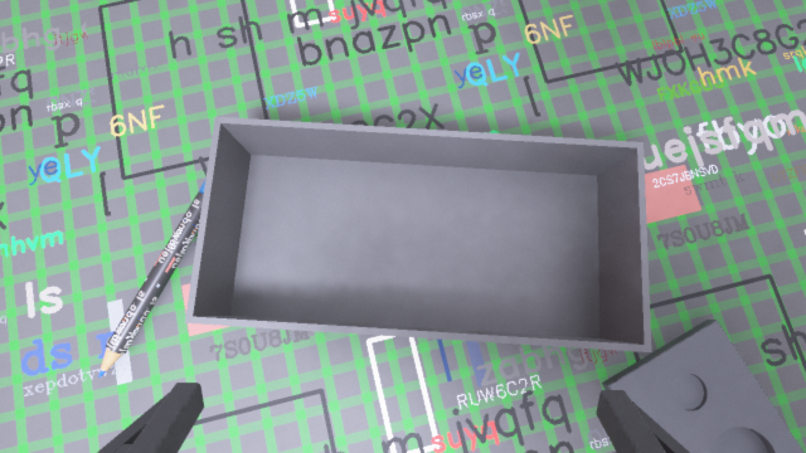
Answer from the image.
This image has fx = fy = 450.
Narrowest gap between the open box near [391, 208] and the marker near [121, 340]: 0.9 cm
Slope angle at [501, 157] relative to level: 90°
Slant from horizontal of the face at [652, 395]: 0°
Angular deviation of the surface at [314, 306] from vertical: 90°
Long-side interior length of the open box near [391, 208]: 22.0 cm
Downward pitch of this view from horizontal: 79°
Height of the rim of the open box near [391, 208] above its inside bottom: 4.9 cm
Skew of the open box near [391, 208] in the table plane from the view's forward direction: 88°
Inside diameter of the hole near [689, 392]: 2.1 cm
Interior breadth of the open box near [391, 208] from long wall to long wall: 10.1 cm
